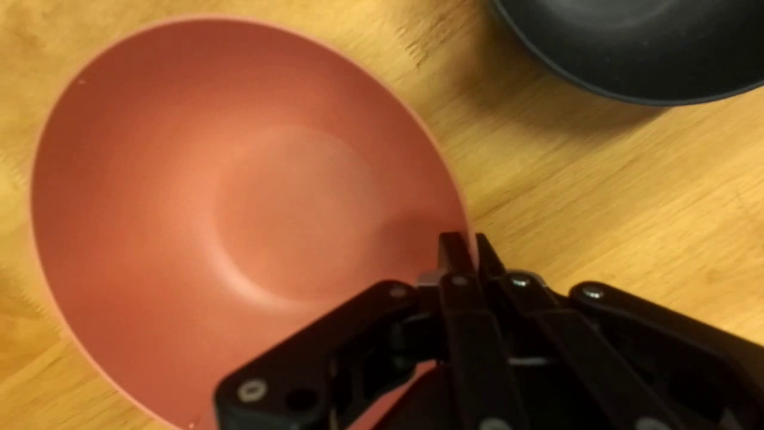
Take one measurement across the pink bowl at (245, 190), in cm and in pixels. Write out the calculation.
Physical size ≈ 16.1 cm
Edge pixels: (60, 312), (376, 80)
Size in pixels = √((376 − 60)² + (312 − 80)²) = 392 px
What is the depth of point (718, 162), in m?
0.24
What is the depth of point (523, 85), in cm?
23.3
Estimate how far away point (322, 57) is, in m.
0.17
